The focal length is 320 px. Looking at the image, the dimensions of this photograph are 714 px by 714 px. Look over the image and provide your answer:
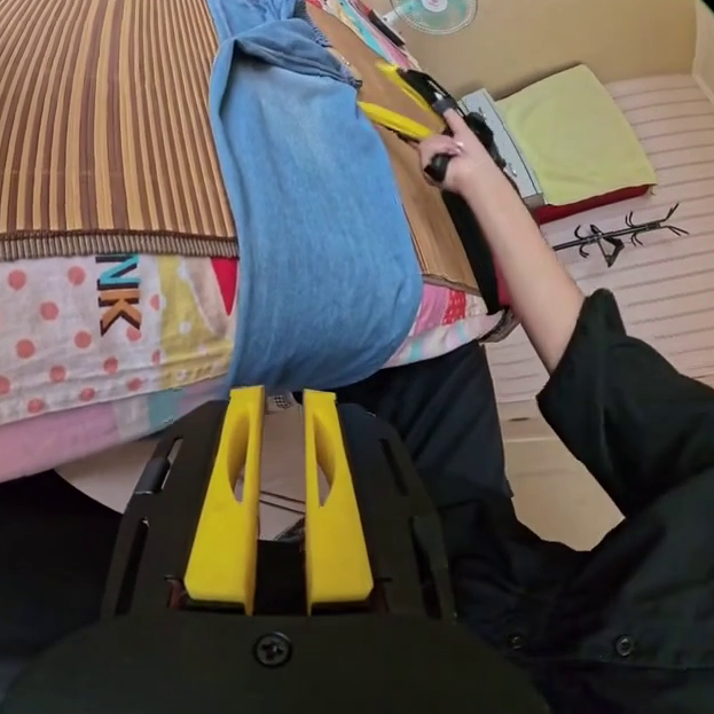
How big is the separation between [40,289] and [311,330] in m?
0.212

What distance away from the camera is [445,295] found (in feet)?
1.890

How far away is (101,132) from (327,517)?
258mm

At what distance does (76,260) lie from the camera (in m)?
0.125

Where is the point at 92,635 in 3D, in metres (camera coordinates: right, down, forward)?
(-0.044, 0.049, 0.029)

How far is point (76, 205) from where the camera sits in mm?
126

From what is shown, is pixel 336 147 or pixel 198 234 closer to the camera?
pixel 198 234

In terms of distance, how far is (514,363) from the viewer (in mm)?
2916

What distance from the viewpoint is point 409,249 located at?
421 mm

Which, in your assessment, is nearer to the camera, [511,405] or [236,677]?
[236,677]

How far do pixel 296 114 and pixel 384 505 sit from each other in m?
0.405

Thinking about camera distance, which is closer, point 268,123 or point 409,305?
point 268,123

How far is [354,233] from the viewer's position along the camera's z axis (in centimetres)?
33.5

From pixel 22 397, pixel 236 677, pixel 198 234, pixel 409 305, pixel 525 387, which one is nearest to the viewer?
pixel 236 677

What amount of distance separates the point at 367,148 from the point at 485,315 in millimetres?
569

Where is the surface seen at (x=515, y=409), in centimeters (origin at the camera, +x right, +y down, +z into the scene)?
(150.4, 44.9, 287.9)

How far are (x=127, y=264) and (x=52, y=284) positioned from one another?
46 mm

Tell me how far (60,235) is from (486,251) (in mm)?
860

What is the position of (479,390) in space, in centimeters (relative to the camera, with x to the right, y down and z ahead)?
(23.8, 5.8, 60.9)

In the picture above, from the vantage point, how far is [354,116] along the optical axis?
38.4 centimetres

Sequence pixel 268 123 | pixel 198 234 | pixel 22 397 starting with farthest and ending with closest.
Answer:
pixel 268 123 → pixel 198 234 → pixel 22 397

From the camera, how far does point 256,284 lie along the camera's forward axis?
0.227 metres

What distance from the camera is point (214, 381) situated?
9.14 inches
